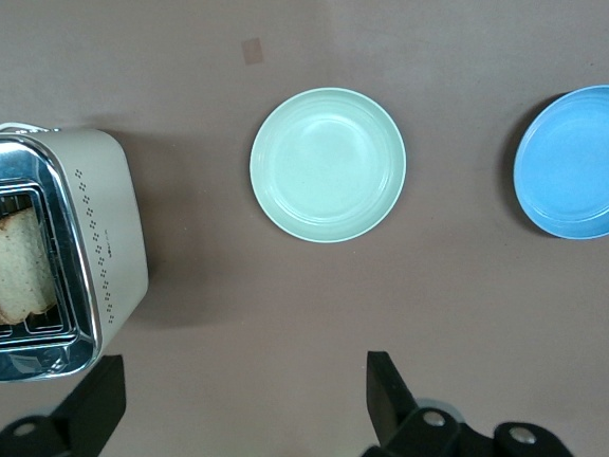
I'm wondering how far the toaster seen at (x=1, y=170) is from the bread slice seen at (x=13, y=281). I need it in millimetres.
102
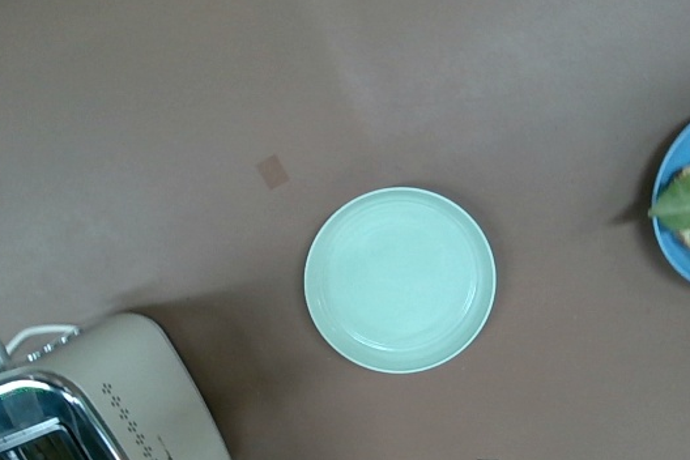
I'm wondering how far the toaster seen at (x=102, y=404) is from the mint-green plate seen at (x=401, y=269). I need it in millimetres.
307
